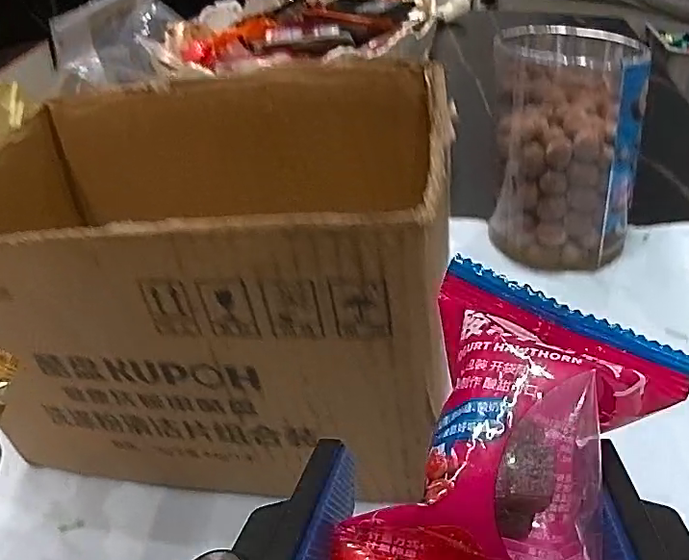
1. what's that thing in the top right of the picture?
it's a clear cylindrical container filled with small round brown balls.
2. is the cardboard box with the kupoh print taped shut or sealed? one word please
open
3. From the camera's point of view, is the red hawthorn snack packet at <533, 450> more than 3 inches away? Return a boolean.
True
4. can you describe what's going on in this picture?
a gripper at the bottom of the view is at a pinkish-red snack packet with a blue crimped edge, over a white surface. an open brown cardboard box stands to the left, and behind it there's a pile of colourful wrapped items. a clear container full of round brown pieces sits further back on the right.
